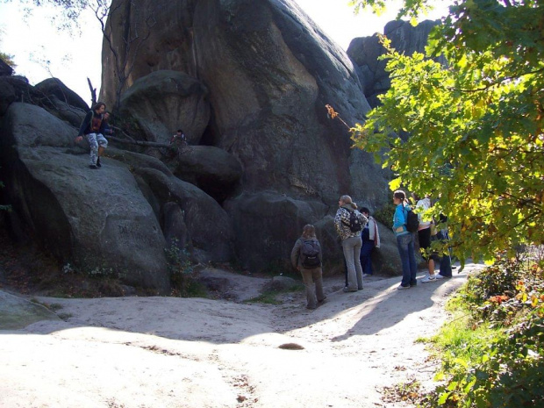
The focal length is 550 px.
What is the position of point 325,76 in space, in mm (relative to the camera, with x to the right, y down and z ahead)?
(1782, -4272, 18531)

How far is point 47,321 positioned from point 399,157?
587 centimetres

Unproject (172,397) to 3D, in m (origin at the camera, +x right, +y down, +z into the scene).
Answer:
(-0.88, 1.71, 4.88)

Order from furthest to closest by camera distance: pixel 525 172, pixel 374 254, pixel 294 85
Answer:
1. pixel 294 85
2. pixel 374 254
3. pixel 525 172

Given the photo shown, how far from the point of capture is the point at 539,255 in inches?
312

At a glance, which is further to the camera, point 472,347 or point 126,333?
point 126,333

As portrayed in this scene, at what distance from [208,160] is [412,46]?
1642cm

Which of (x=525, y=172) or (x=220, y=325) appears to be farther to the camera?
(x=220, y=325)

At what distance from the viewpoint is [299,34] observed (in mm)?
18500

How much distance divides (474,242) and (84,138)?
11.8m

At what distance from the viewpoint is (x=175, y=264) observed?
41.8ft

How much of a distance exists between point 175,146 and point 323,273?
696cm

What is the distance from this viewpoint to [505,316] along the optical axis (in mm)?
6332

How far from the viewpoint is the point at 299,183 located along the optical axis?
1727 cm

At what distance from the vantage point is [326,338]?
798cm

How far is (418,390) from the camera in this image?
4961mm

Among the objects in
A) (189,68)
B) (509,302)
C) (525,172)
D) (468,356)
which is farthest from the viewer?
(189,68)

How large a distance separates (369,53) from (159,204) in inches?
803

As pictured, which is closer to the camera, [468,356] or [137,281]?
[468,356]

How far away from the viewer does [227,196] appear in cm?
1819

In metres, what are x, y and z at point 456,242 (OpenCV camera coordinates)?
(1.38, 0.29, 4.12)

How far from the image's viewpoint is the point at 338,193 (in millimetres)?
17438

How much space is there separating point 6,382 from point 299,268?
675cm
